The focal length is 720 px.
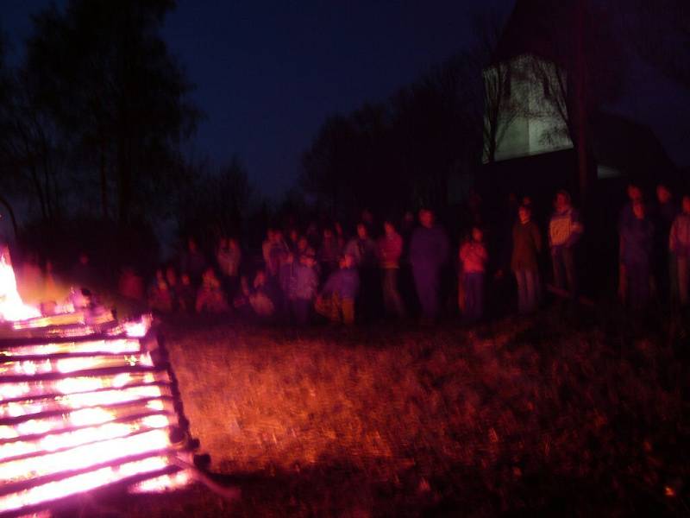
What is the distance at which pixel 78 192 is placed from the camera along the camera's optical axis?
2719 centimetres

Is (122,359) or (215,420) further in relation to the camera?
(215,420)

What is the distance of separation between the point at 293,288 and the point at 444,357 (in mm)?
4483

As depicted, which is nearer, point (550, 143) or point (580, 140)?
point (580, 140)

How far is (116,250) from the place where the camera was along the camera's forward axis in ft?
79.1

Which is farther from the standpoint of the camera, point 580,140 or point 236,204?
point 236,204

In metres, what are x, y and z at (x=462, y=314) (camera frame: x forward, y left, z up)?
(11.60, -1.91, -0.90)

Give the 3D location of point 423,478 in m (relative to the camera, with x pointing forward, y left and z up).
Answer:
(6.90, -0.75, -2.12)

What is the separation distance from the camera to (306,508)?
21.5 feet

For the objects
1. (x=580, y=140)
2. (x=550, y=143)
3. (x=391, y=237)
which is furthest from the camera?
(x=550, y=143)

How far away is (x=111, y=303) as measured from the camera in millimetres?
15375

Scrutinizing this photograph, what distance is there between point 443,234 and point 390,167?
1915 centimetres

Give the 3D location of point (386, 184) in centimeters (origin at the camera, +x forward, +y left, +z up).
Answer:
(3080, -180, 321)

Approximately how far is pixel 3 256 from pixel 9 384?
493 cm

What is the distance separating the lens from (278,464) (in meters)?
7.94

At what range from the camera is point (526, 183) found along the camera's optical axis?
2534 centimetres

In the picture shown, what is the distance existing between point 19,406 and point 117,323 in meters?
1.73

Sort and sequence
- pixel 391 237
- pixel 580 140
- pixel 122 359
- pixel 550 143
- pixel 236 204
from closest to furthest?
pixel 122 359 → pixel 391 237 → pixel 580 140 → pixel 550 143 → pixel 236 204

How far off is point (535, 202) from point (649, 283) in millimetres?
7372

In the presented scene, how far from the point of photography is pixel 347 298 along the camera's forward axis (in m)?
12.4

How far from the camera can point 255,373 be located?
35.4 feet

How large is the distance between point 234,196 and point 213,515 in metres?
31.2

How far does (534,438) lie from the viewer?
7176mm
